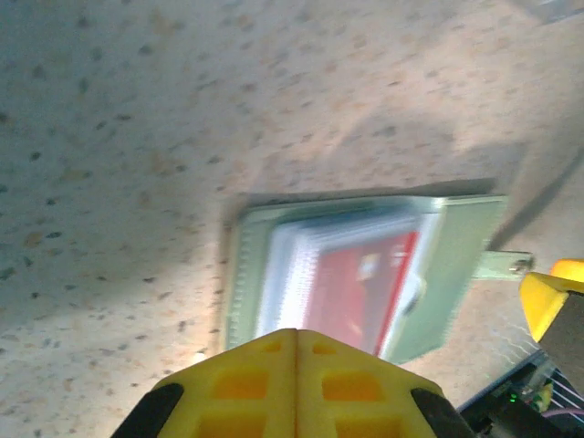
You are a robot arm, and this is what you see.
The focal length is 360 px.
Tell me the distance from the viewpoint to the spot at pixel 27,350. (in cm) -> Roughly 9 centimeters.
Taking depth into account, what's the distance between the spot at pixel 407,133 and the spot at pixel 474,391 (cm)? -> 35 centimeters
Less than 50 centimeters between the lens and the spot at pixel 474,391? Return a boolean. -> True
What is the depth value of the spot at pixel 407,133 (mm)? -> Its depth is about 134 millimeters.
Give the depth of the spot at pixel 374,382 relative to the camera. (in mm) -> 68 millimeters from the camera.
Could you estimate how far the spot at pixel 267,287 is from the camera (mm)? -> Around 114 millimeters.
